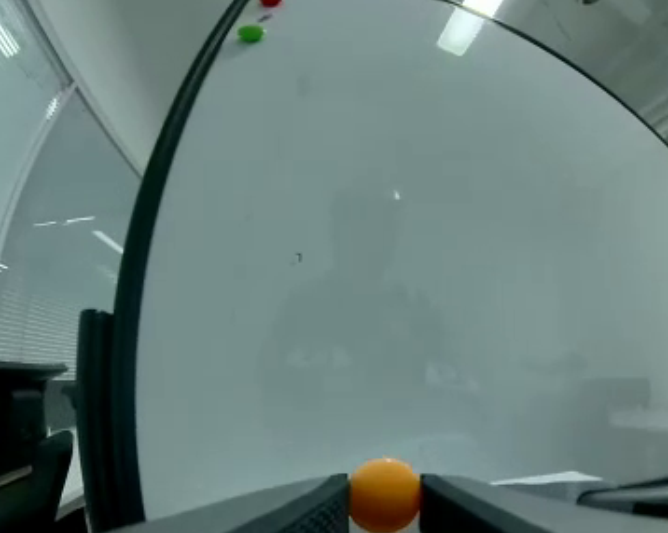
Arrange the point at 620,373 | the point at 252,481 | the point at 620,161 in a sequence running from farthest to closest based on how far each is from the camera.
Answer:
the point at 620,161 > the point at 620,373 > the point at 252,481

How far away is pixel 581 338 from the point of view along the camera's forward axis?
0.208m

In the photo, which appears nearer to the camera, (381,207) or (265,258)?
(265,258)

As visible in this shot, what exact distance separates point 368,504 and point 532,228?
0.278m

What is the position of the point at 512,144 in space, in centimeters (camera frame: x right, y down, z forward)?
(19.2, -14.9, 28.1)

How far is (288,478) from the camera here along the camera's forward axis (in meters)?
0.148

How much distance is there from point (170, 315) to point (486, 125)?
34.8 cm

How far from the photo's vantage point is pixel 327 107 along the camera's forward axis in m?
0.257

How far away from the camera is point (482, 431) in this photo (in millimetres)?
166

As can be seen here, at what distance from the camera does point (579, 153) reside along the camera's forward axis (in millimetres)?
310

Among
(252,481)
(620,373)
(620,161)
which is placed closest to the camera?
(252,481)

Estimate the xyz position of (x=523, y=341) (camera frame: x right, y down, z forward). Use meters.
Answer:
(0.160, 0.058, 0.198)

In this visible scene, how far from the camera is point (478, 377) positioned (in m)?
0.183

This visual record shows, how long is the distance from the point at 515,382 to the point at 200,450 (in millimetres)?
242

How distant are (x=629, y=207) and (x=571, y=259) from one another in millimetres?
223

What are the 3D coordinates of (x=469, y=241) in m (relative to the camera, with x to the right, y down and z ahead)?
(0.111, -0.025, 0.223)

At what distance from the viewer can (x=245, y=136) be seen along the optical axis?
235 mm

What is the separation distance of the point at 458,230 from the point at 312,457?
208 millimetres

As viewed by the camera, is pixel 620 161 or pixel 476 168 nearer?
pixel 476 168

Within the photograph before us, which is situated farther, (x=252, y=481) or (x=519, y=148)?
(x=519, y=148)

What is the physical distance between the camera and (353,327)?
187mm

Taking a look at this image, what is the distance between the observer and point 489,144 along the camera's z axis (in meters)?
0.273

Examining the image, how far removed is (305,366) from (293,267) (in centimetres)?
6.7
